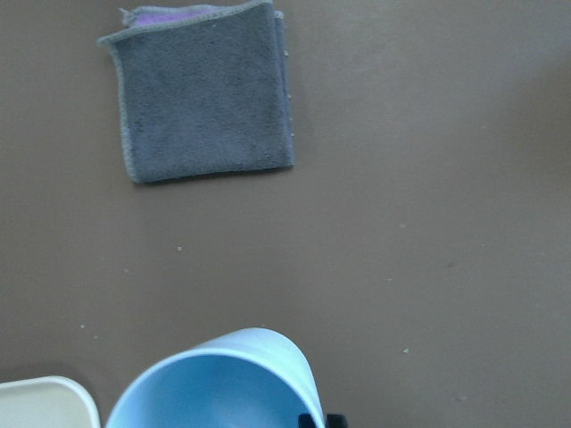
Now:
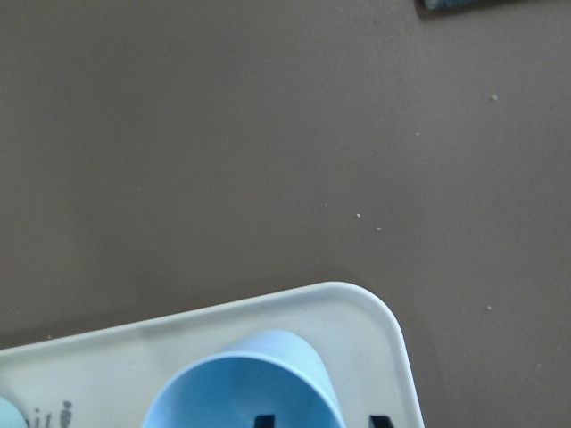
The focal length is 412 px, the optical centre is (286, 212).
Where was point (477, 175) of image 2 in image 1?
[164, 303]
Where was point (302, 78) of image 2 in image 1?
[51, 222]
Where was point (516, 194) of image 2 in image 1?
[188, 319]
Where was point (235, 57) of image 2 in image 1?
[6, 201]
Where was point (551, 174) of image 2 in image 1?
[213, 306]
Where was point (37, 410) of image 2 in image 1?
out of view
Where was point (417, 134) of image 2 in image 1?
[126, 270]
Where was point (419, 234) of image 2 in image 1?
[122, 342]
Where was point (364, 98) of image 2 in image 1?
[92, 240]
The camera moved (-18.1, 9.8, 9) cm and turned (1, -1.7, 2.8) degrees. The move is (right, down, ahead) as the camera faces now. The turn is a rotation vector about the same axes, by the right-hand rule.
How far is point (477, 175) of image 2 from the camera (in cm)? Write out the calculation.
Same point in image 1: (164, 303)
Lens distortion: small
With the camera's turn undone = (164, 303) rotated by (-1, 1.7, -2.8) degrees = (181, 315)
Shift in x = 181 - 477 = -296 px
Pixels from centre = 181 - 286 = -105 px
Depth = (focal length * move right - pixels from centre * move ahead) / shift = (412 * (-18.1) - (-105) * 9) / (-296) = (-7457.2 - (-945)) / (-296) = -6512.2 / (-296) = 22.0 cm
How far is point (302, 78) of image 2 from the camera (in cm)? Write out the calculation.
Same point in image 1: (51, 222)
Lens distortion: small
With the camera's turn undone = (51, 222) rotated by (-1, 1.7, -2.8) degrees = (68, 240)
Shift in x = 68 - 302 = -234 px
Pixels from centre = 68 - 286 = -218 px
Depth = (focal length * move right - pixels from centre * move ahead) / shift = (412 * (-18.1) - (-218) * 9) / (-234) = (-7457.2 - (-1962)) / (-234) = -5495.2 / (-234) = 23.5 cm
